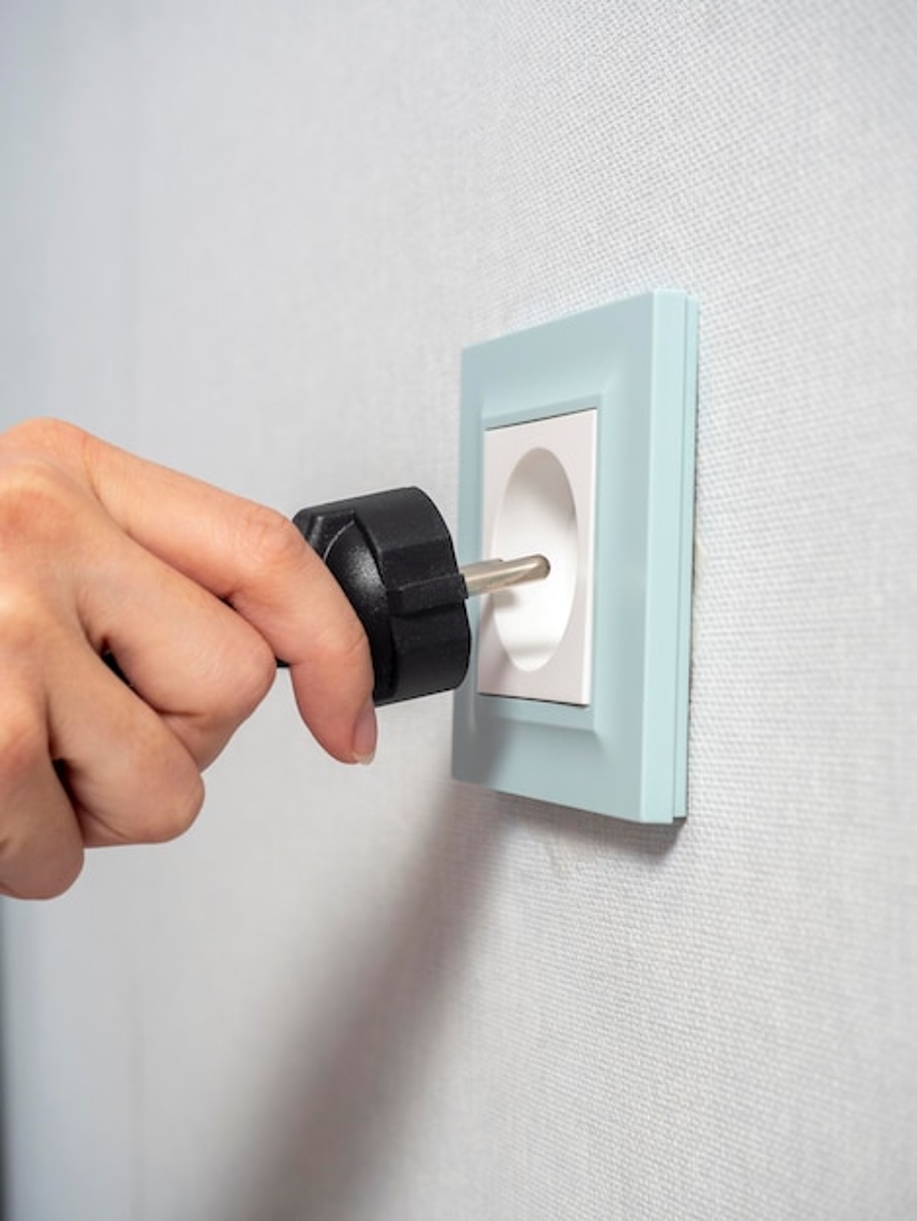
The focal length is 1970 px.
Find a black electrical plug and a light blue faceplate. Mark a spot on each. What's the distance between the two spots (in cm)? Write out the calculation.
Black electrical plug: pixel (406, 586), depth ≈ 33.3 cm
Light blue faceplate: pixel (625, 558), depth ≈ 33.0 cm
Gap across the image ≈ 3.7 cm
Depth gap = 33.3 − 33.0 = 0.3 cm
Straight-line distance = √(gap across the image² + depth gap²) = √(3.7² + 0.3²) = 3.7 cm
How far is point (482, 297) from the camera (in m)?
0.389
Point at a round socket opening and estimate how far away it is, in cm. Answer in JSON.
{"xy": [539, 535], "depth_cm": 36.0}
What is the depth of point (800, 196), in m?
0.309
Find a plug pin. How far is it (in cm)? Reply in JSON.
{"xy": [502, 574], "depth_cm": 34.9}
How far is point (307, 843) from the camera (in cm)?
46.2
